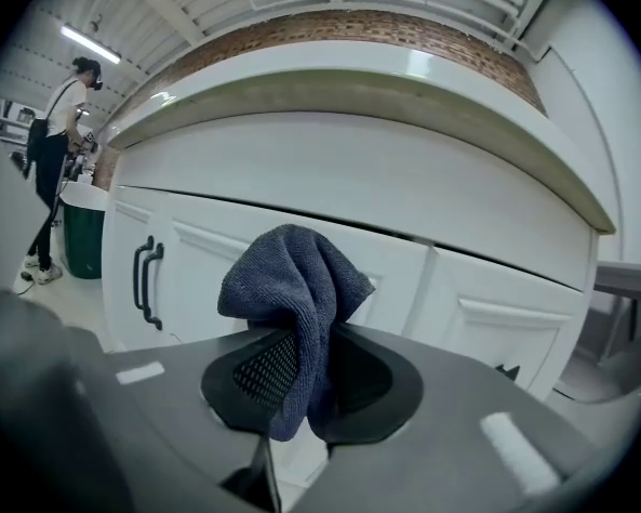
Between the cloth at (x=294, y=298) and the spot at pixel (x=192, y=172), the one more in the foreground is the cloth at (x=294, y=298).
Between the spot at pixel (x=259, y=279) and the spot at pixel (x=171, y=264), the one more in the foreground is the spot at pixel (x=259, y=279).
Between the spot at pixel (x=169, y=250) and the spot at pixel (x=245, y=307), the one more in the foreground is the spot at pixel (x=245, y=307).
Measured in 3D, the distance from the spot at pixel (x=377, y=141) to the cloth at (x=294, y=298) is 4.9 in.
